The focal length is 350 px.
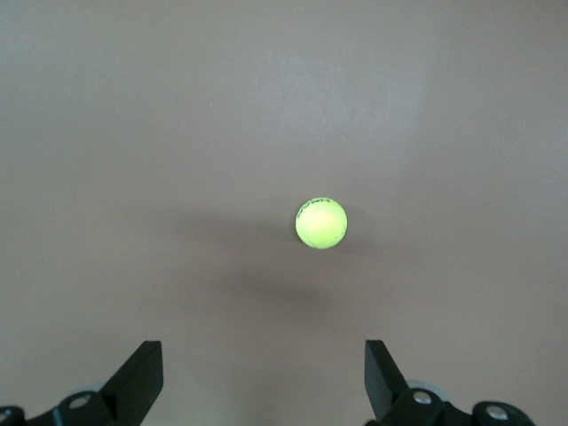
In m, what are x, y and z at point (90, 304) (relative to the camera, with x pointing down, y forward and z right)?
(0.134, 0.521, -0.299)

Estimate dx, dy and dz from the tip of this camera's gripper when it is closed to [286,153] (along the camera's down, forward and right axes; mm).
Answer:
(-150, 307, 10)

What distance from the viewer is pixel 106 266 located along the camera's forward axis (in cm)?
50.8

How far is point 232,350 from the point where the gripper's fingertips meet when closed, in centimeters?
40.7

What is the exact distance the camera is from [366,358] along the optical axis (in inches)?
6.01

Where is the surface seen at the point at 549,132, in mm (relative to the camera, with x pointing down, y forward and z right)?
(-112, 452, 349)

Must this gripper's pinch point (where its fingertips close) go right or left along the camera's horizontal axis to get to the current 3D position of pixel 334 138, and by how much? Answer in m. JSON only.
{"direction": "right", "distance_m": 0.074}

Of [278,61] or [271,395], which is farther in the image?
[271,395]

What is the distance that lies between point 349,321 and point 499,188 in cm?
28.6

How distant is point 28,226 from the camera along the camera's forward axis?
0.499 meters

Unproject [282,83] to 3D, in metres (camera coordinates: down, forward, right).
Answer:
(-0.175, 0.451, -0.005)

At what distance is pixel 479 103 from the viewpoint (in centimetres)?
44.8

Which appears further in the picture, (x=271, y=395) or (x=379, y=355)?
(x=271, y=395)

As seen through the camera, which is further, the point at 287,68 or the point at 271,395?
the point at 271,395

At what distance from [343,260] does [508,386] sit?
0.330 m

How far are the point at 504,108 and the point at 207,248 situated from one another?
44.8 centimetres

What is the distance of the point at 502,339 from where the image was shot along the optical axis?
1.696ft

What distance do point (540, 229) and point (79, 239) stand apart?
0.662 m

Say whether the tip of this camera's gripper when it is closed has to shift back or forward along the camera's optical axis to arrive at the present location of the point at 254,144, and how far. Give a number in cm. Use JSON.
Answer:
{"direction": "forward", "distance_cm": 30.5}

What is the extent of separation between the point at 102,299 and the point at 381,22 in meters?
0.552

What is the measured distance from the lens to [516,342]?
0.517 metres

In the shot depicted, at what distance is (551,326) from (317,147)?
1.441 feet

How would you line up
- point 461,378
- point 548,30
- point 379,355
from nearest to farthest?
point 379,355 < point 548,30 < point 461,378

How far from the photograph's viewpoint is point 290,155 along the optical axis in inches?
18.58

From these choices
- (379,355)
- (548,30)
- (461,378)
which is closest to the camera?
(379,355)

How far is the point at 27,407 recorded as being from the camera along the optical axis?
1.830 feet

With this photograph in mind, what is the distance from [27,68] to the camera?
453 millimetres
